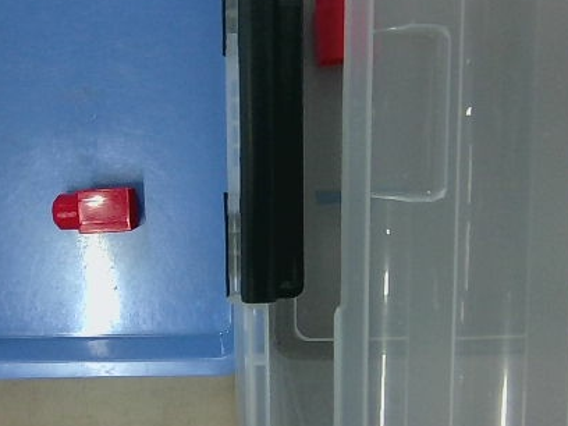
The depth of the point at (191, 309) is 19 in.
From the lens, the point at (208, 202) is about 19 in away.
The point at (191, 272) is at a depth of 19 in.
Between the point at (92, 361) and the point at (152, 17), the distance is 10 in.
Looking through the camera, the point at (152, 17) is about 19 in away.
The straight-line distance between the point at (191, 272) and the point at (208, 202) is 2 in.
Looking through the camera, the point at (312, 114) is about 19 in away.
